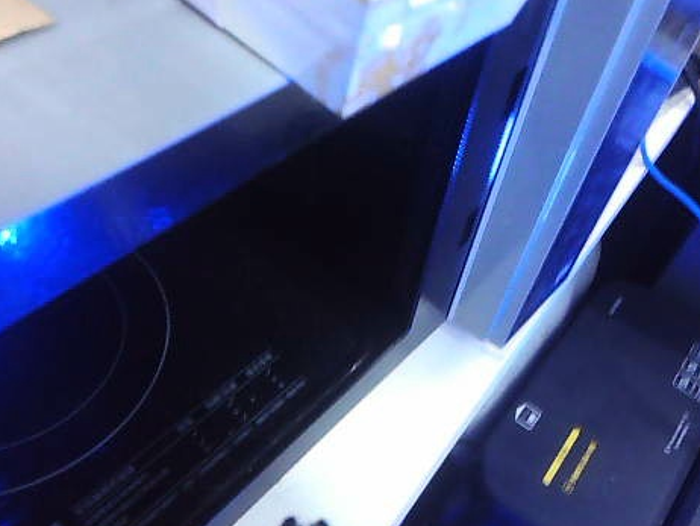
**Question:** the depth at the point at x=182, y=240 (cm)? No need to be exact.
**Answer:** 40 centimeters

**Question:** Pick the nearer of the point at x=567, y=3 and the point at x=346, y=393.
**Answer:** The point at x=567, y=3

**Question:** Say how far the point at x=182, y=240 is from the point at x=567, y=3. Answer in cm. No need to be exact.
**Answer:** 25 centimeters

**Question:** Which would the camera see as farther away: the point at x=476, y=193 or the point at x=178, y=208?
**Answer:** The point at x=476, y=193

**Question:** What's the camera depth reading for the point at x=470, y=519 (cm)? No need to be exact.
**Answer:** 68 centimeters

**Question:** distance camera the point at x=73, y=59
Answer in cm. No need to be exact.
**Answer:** 14 centimeters

